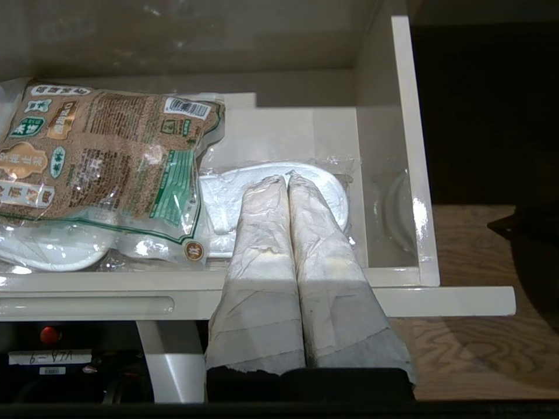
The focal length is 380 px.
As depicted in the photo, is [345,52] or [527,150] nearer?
[345,52]

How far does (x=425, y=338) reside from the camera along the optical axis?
0.824 metres

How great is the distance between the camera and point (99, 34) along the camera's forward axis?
40.9 centimetres

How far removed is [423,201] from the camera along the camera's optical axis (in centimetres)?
32.3

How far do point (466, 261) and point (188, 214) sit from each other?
0.698m

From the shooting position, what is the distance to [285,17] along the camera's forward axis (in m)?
0.397

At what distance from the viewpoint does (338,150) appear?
0.486 m

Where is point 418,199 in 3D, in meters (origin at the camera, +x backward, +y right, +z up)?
(-0.323, 0.115, 0.008)

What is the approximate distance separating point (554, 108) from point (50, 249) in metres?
1.118

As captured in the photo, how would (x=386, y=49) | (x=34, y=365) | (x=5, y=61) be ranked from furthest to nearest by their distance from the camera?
(x=34, y=365) → (x=5, y=61) → (x=386, y=49)

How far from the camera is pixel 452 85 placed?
96.5cm

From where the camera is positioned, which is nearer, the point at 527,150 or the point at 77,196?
the point at 77,196

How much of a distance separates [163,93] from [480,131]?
776 millimetres

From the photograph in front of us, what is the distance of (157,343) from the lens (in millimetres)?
557

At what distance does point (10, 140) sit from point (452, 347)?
0.877 meters

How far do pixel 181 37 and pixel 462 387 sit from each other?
2.782ft

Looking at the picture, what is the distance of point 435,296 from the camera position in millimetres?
263

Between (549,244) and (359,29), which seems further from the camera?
(549,244)

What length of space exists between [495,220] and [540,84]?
15.09 inches

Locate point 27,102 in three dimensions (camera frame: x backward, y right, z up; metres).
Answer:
(-0.440, -0.309, 0.131)

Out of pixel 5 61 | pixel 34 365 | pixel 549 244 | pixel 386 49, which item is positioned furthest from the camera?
pixel 549 244

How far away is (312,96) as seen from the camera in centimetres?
50.0

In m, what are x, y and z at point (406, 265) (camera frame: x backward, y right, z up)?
(-0.341, 0.111, -0.049)
